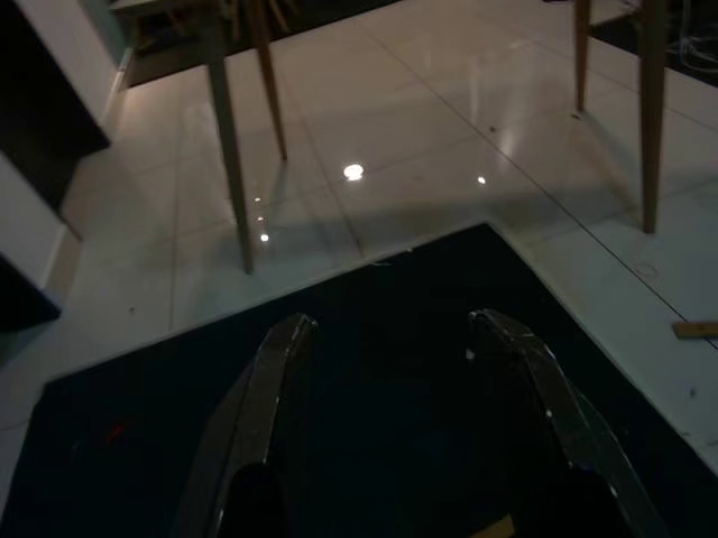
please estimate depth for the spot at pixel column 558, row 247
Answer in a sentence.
The camera sees the spot at pixel column 558, row 247 at a depth of 1150 mm.
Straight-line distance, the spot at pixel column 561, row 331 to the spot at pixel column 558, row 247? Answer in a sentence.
The direct distance between the spot at pixel column 561, row 331 and the spot at pixel column 558, row 247 works out to 264 mm.
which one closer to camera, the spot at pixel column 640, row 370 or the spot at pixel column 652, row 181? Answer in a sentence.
Looking at the spot at pixel column 640, row 370 and the spot at pixel column 652, row 181, the camera sits closer to the spot at pixel column 640, row 370.
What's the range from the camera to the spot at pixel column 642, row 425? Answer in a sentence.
The range from the camera to the spot at pixel column 642, row 425 is 822 mm.
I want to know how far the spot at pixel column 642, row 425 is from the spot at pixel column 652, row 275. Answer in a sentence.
Measured in 3D, the distance from the spot at pixel column 642, row 425 to the spot at pixel column 652, row 275 is 376 mm.
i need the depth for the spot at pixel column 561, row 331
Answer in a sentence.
Relative to the camera, the spot at pixel column 561, row 331 sits at a depth of 975 mm.
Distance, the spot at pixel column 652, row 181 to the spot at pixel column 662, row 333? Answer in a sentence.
The spot at pixel column 662, row 333 lies at a distance from the spot at pixel column 652, row 181 of about 357 mm.
